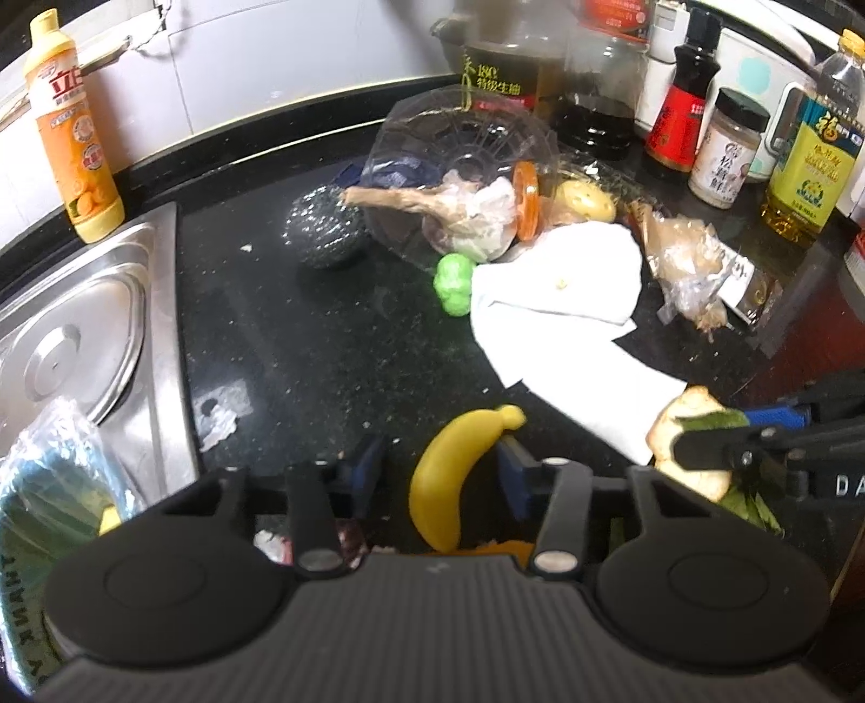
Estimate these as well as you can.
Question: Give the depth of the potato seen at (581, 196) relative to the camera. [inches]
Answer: It's 10.0 inches away.

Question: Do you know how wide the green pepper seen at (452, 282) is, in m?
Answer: About 0.019 meters.

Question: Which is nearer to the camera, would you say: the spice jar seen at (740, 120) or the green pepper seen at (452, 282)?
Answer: The green pepper is closer to the camera.

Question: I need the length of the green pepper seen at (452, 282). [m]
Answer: 0.032 meters or so.

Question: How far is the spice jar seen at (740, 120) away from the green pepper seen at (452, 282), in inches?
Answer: Straight line: 12.7 inches.

